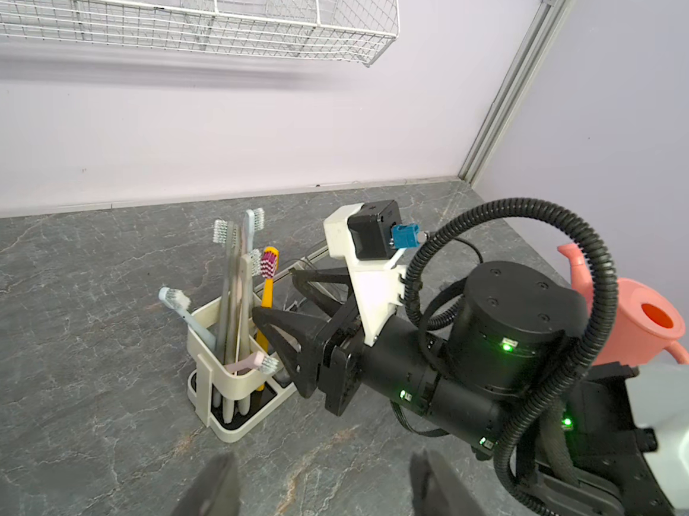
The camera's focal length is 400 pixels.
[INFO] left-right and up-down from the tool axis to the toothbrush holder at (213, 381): 9.3 centimetres left, 16.8 centimetres down
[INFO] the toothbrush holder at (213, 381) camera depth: 35.3 centimetres
